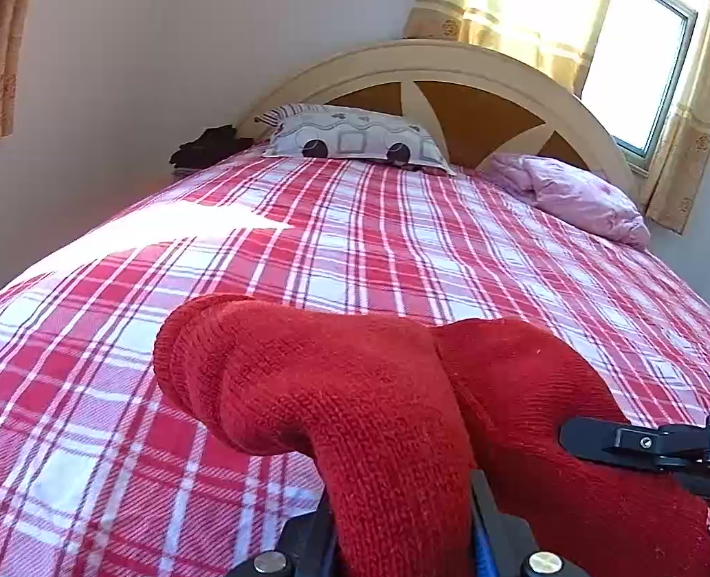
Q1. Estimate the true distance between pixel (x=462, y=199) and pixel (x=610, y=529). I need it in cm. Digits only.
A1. 107.3

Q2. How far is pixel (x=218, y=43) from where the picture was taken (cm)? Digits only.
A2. 157.0

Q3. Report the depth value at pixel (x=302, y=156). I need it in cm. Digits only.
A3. 120.5

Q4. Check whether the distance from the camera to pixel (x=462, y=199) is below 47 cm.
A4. no

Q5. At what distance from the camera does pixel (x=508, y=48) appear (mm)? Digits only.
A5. 1514

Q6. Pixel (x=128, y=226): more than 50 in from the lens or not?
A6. no

